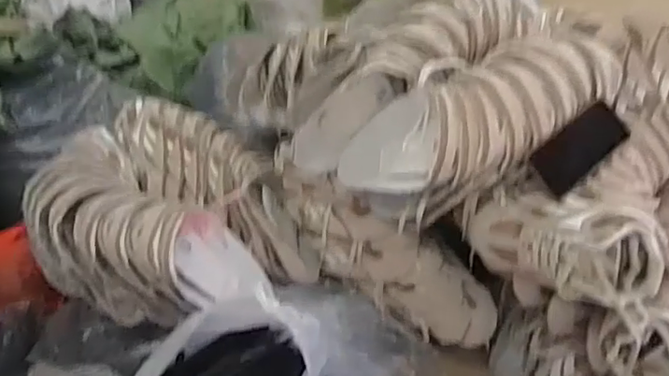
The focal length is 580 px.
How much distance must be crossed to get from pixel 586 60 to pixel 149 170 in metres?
0.752

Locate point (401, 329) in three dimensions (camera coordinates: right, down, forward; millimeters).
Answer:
(108, 230, 950)

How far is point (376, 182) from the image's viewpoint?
36.50 inches

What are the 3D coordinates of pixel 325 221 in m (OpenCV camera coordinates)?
(-0.015, 0.056, 0.984)

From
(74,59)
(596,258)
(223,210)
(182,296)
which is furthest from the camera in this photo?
(74,59)

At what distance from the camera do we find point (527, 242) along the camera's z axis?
31.37 inches

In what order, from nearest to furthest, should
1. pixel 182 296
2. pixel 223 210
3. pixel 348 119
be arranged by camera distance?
pixel 182 296, pixel 348 119, pixel 223 210

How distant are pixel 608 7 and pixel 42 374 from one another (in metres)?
2.041

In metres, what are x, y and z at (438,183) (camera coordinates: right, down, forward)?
(0.144, -0.006, 0.807)

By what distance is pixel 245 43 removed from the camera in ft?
5.102

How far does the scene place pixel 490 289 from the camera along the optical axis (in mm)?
1042

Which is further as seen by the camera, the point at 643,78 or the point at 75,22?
the point at 75,22

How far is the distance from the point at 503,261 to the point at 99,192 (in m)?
0.646

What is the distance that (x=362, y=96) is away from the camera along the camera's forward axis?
3.020 feet

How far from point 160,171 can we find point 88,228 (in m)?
0.205

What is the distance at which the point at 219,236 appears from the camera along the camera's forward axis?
41.15 inches

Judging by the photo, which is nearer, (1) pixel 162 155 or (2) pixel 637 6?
(1) pixel 162 155

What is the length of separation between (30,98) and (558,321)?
1.175m

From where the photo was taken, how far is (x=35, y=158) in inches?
52.42

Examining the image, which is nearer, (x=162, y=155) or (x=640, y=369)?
(x=640, y=369)

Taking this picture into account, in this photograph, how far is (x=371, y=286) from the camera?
968mm

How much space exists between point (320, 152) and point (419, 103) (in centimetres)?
17.7

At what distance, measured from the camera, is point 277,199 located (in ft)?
3.587
